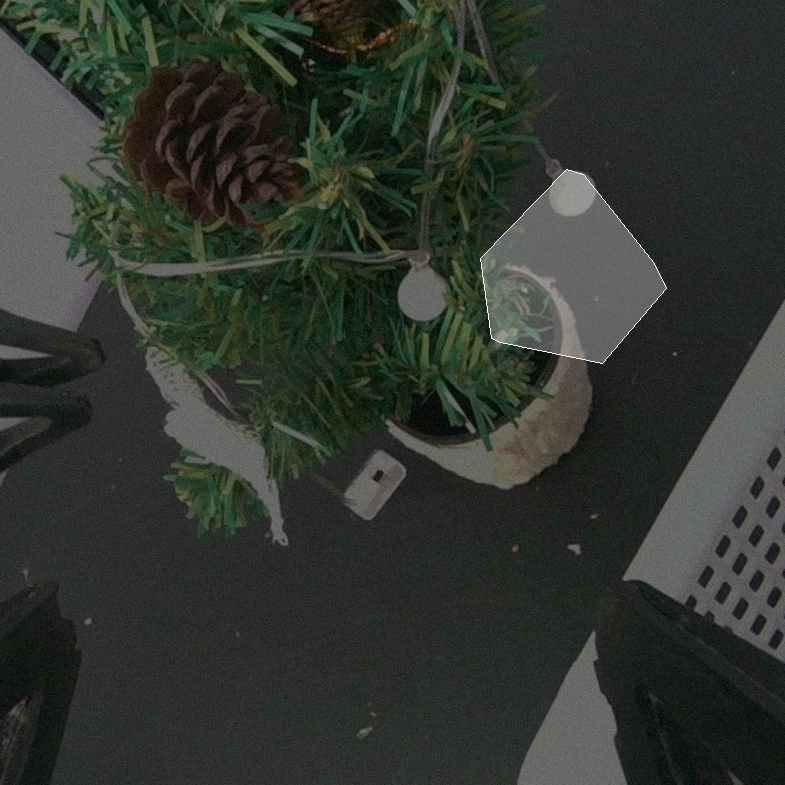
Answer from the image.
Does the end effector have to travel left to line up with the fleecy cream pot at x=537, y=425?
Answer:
no
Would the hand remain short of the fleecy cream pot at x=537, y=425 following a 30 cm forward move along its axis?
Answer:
no
